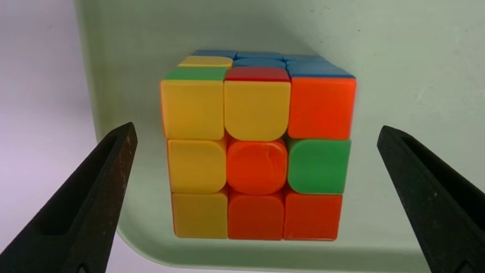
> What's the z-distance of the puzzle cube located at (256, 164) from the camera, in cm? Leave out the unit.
10.1
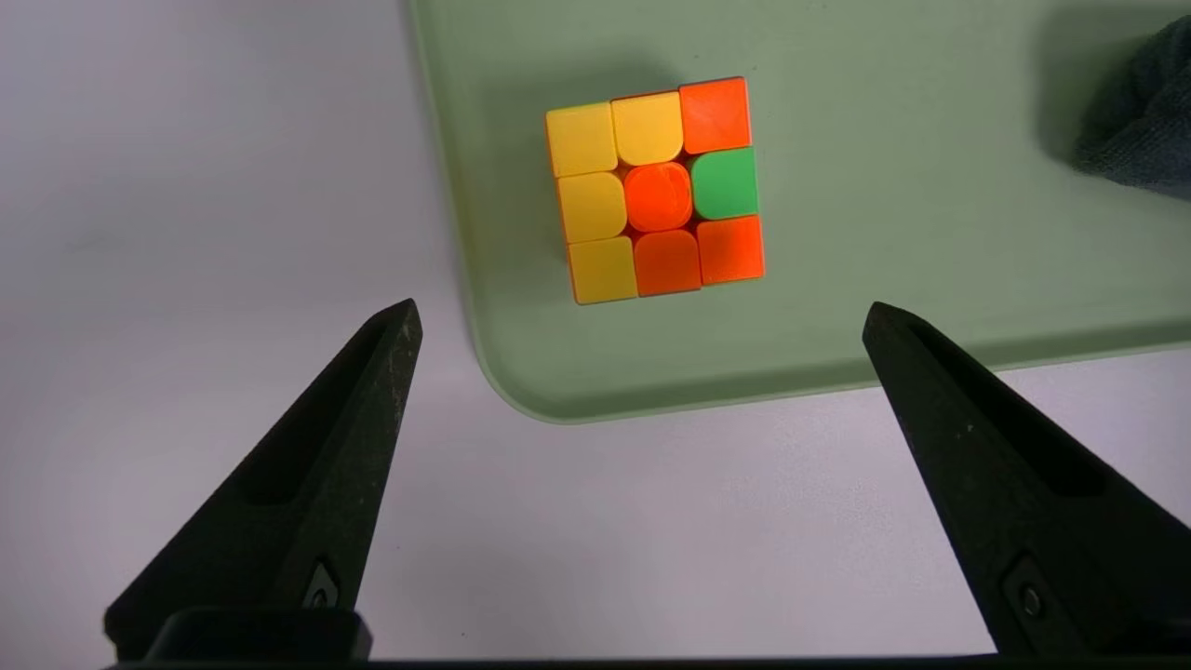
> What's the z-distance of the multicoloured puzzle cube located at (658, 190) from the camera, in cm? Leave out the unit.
16.8
